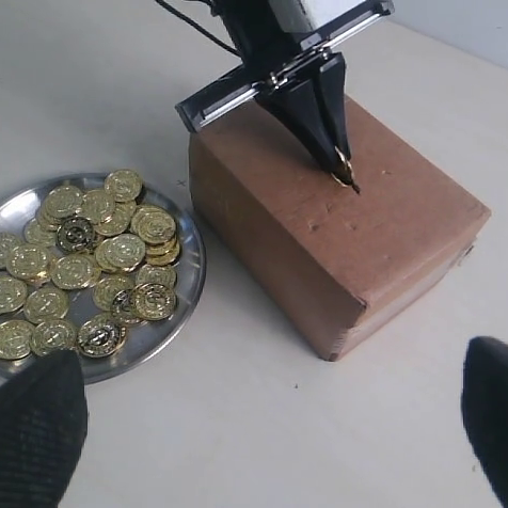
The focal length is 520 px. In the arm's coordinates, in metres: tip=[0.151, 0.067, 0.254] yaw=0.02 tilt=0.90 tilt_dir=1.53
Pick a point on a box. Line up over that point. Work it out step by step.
Box: pixel (344, 258)
Going straight down, the gripper lands at: (227, 495)
Error right in the picture ≈ 0.068 m
Error up in the picture ≈ 0.133 m
Picture right, in the arm's axes = (cos(yaw), sin(yaw)) = (cos(0.02), sin(0.02)) = (1.000, 0.020)
Picture up, in the arm's axes = (-sin(yaw), cos(yaw)) = (-0.020, 1.000)
Move = error right × picture right + error up × picture up = 0.068 × (1.000, 0.020) + 0.133 × (-0.020, 1.000) = (0.065, 0.134) m
Target = tip + move = (0.151, 0.067) + (0.065, 0.134) = (0.216, 0.201) m
Distance to move = √(0.065² + 0.134²) = 0.149 m
Already lined up (within 0.02 m)? 0.149 ≥ 0.02, so no
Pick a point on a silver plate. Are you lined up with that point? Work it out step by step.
Silver plate: pixel (149, 338)
Going straight down, the gripper lands at: (227, 495)
Error right in the picture ≈ -0.066 m
Error up in the picture ≈ 0.109 m
Picture right, in the arm's axes = (cos(yaw), sin(yaw)) = (cos(0.02), sin(0.02)) = (1.000, 0.020)
Picture up, in the arm's axes = (-sin(yaw), cos(yaw)) = (-0.020, 1.000)
Move = error right × picture right + error up × picture up = -0.066 × (1.000, 0.020) + 0.109 × (-0.020, 1.000) = (-0.068, 0.108) m
Target = tip + move = (0.151, 0.067) + (-0.068, 0.108) = (0.083, 0.175) m
Distance to move = √((-0.068)² + 0.108²) = 0.128 m
Lined up (within 0.02 m)? 0.128 ≥ 0.02, so no
